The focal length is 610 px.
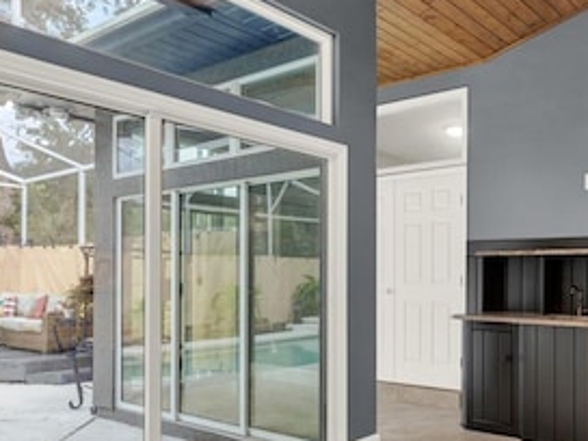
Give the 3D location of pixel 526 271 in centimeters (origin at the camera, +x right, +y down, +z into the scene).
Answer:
(184, 40, 455)

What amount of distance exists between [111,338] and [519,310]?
3.05 m

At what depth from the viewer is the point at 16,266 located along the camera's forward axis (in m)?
2.64

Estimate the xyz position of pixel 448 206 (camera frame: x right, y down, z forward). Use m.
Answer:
(1.45, -0.13, 5.52)

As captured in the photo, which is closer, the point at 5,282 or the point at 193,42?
the point at 5,282

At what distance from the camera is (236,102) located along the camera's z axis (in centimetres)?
320

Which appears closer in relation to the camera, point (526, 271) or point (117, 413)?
point (117, 413)

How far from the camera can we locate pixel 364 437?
3628 millimetres

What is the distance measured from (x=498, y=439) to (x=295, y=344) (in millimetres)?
1664

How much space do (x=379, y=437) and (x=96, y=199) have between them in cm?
232

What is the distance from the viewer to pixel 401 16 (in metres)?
4.41

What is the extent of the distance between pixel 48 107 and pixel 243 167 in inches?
43.5

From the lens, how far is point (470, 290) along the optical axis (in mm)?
4793

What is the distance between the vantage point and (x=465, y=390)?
14.4 ft

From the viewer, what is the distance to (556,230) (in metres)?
4.55

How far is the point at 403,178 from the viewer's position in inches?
231

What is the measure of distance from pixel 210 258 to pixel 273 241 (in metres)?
0.40

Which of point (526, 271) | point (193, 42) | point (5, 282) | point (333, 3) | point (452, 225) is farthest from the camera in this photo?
point (452, 225)

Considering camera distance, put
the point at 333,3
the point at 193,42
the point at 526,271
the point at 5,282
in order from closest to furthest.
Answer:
the point at 5,282
the point at 193,42
the point at 333,3
the point at 526,271

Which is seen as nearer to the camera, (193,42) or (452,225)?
(193,42)

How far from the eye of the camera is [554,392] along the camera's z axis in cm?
382

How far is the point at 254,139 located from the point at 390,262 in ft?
10.0

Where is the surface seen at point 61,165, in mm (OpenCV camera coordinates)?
(-923, -212, 2777)
